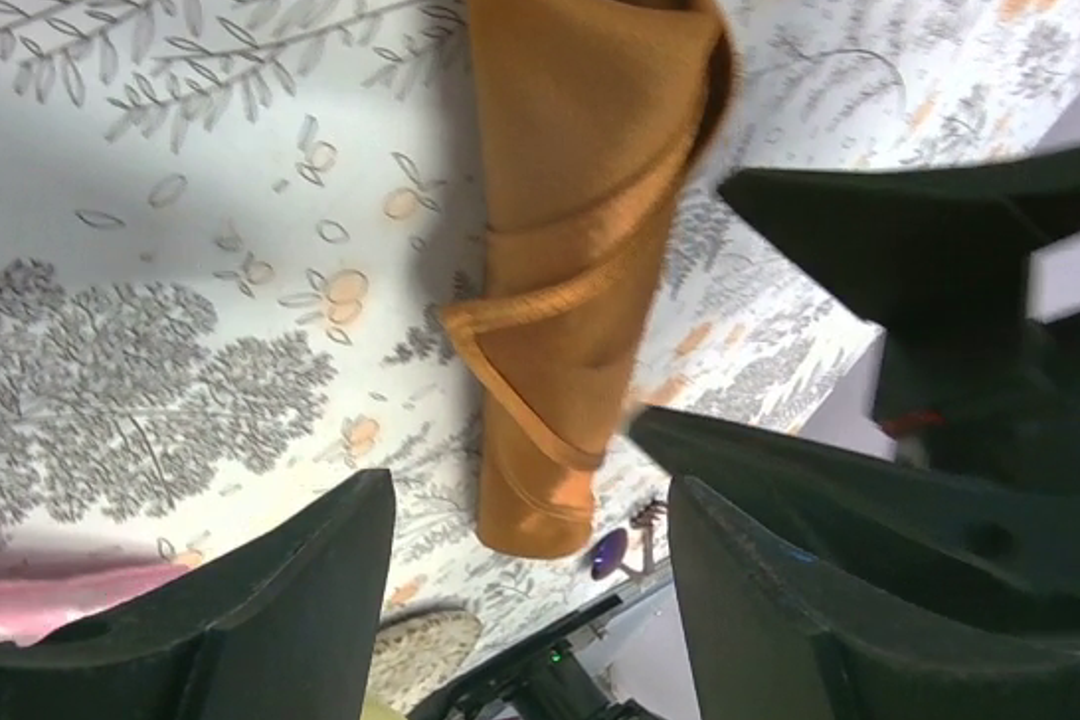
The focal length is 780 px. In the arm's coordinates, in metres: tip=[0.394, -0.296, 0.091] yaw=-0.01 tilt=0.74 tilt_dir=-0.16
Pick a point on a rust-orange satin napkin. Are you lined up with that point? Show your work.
Rust-orange satin napkin: at (600, 44)
Where the gripper would land if lowered straight down: (326, 284)
Error right in the image ≈ 0.045 m
Error up in the image ≈ 0.059 m
Image right, in the arm's axes = (cos(yaw), sin(yaw)) = (cos(-0.01), sin(-0.01)) = (1.000, -0.010)
Image up, in the arm's axes = (-sin(yaw), cos(yaw)) = (0.010, 1.000)
Move = error right × image right + error up × image up = 0.045 × (1.000, -0.010) + 0.059 × (0.010, 1.000) = (0.046, 0.059) m
New position = tip + move = (0.394, -0.296) + (0.046, 0.059) = (0.440, -0.237) m
Length of the move = √(0.046² + 0.059²) = 0.075 m
Lined up (within 0.02 m)? 0.075 ≥ 0.02, so no
